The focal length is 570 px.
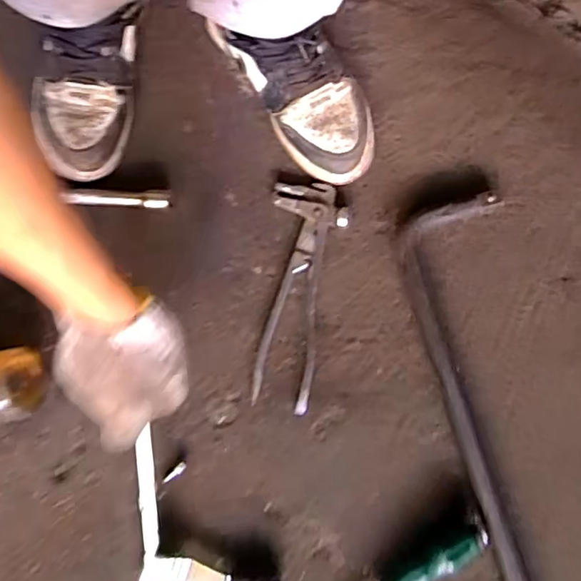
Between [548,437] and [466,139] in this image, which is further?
[466,139]

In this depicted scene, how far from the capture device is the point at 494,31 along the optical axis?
72.0 cm

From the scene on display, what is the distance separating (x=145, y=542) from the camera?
1.606 ft

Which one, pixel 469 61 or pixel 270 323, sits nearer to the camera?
pixel 270 323

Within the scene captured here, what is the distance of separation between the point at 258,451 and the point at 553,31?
0.670m

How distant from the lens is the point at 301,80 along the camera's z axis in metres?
0.577

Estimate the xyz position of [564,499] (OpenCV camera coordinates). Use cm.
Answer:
(24.4, 18.6, 50.4)

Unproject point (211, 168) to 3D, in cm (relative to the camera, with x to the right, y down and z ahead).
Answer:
(-8.7, -13.5, 62.7)

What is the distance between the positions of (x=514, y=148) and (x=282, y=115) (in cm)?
26.1

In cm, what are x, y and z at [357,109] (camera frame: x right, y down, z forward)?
(7.1, -19.2, 60.2)

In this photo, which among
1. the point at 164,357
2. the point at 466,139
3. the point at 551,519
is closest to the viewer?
the point at 164,357

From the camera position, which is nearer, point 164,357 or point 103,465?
point 164,357

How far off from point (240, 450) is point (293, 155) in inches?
12.28

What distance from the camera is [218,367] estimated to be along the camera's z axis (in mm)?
561

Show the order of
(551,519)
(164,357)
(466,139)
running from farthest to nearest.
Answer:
1. (466,139)
2. (551,519)
3. (164,357)

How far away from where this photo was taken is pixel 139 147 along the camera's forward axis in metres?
0.640

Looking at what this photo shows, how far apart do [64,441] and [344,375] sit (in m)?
0.277

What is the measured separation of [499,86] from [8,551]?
70.7 centimetres

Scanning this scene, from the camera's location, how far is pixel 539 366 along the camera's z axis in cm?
53.1

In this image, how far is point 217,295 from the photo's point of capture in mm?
582

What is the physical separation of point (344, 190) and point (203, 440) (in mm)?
297

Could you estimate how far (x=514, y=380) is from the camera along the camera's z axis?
53.3 centimetres

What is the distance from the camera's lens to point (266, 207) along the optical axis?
60.8cm
